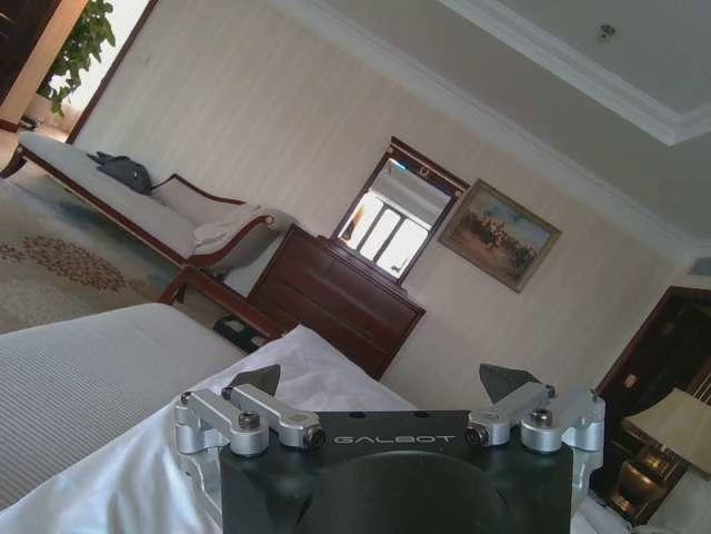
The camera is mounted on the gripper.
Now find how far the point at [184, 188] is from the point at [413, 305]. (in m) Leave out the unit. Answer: 2.10
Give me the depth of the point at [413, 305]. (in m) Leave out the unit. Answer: 3.17
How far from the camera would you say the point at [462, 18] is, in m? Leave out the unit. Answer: 2.59
